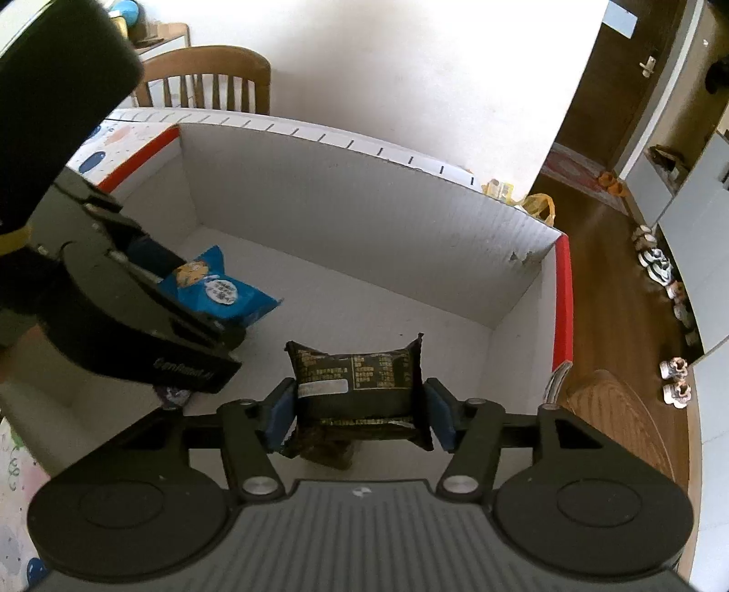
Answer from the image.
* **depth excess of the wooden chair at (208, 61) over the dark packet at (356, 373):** 46.7 cm
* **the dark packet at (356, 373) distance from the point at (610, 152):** 290.3 cm
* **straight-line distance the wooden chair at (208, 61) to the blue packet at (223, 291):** 75.6 cm
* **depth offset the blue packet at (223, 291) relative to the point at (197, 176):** -4.5 cm
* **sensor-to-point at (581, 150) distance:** 202.5 cm
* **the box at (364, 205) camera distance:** 20.8 cm
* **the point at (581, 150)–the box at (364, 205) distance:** 272.2 cm
